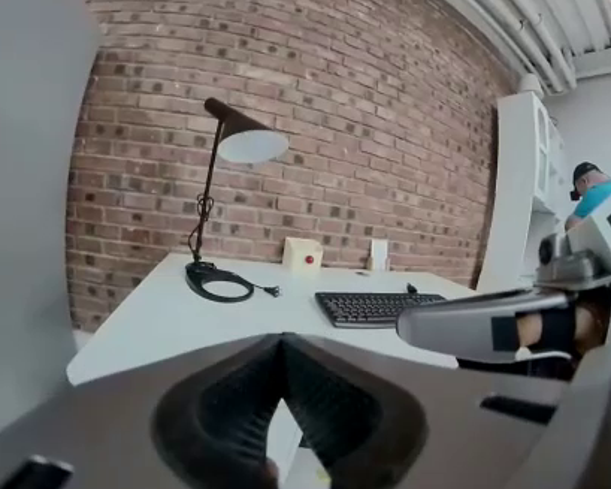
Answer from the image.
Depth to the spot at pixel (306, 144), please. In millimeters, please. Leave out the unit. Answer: 791
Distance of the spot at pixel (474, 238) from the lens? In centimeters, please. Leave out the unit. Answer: 129.5
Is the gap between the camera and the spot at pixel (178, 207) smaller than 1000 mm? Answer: Yes
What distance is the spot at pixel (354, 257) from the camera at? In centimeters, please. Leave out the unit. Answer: 96.7
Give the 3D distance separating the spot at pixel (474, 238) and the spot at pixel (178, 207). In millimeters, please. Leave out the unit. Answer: 1631
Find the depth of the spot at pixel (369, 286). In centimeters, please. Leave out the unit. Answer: 74.7
